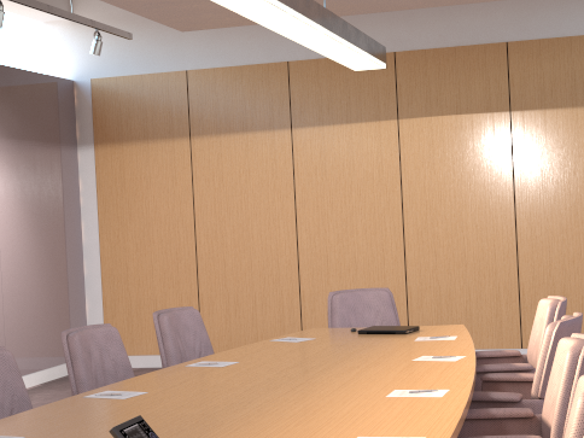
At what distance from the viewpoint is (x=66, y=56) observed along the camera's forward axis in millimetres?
11413

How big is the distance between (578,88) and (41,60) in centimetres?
555

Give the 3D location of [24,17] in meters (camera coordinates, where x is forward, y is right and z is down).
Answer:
(11.16, -2.74, -2.07)

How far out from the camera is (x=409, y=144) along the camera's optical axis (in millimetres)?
10342

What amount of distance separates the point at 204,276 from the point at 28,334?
1826mm

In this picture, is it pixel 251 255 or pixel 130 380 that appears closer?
pixel 130 380

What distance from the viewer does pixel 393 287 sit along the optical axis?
34.2 feet

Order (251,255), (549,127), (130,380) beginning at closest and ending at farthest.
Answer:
(130,380), (549,127), (251,255)

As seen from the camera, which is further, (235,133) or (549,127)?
(235,133)

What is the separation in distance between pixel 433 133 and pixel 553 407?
20.2 feet

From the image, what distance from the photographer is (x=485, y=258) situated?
10.1 meters

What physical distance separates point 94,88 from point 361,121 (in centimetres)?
289

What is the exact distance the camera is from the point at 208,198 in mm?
10965

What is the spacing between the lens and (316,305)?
10650 mm

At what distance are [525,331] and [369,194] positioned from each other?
6.54 feet

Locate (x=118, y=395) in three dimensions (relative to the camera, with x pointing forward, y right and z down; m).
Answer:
(4.72, -0.76, 0.77)

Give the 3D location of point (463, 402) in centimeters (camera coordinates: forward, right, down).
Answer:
(407, 66, 70)

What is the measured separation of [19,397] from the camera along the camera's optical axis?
509 cm

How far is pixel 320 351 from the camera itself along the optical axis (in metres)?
5.83

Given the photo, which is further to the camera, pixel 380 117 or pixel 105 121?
pixel 105 121

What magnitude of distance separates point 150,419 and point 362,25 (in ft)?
23.0

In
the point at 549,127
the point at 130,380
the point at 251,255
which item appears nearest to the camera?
the point at 130,380

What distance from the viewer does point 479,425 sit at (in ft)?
14.9
